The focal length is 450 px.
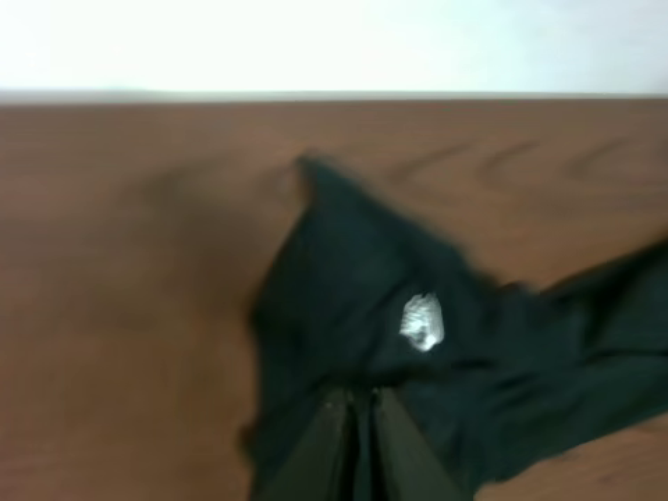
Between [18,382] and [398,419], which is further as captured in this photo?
[18,382]

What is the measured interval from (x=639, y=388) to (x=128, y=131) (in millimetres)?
449

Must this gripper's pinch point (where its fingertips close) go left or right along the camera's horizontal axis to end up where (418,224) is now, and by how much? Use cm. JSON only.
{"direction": "right", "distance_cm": 6.0}

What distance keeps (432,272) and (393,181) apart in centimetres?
10.6

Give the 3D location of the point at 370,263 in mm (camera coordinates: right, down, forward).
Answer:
(29, 10, 343)

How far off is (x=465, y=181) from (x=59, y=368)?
0.345 m

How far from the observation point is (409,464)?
61 mm

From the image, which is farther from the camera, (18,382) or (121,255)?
(121,255)

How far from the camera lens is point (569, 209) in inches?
16.46

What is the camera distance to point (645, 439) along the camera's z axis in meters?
0.316

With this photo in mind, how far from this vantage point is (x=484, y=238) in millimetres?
385

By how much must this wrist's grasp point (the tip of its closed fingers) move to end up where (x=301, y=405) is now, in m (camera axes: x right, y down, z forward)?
(-0.026, 0.065, 0.195)

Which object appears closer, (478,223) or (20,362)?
(20,362)

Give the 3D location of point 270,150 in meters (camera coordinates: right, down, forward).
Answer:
(-0.054, -0.086, 0.396)

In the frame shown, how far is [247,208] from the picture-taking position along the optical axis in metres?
0.364

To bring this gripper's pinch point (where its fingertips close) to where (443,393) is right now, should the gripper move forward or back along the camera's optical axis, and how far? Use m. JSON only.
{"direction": "forward", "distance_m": 0.206}

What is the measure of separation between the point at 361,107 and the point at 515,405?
299 mm

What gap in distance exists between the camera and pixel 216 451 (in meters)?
0.275

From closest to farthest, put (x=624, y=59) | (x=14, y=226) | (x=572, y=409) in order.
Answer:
(x=572, y=409)
(x=14, y=226)
(x=624, y=59)

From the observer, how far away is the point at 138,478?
10.37 inches

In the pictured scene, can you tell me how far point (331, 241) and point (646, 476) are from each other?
28.3cm

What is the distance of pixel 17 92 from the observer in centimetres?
38.0

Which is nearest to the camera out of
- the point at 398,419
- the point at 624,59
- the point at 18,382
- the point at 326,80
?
the point at 398,419

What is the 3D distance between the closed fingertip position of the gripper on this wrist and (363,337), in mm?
225

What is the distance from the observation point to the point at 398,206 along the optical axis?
1.270 feet

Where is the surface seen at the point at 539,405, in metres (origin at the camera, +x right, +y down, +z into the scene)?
(0.143, 0.108, 0.303)

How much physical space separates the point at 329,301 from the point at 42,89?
11.48 inches
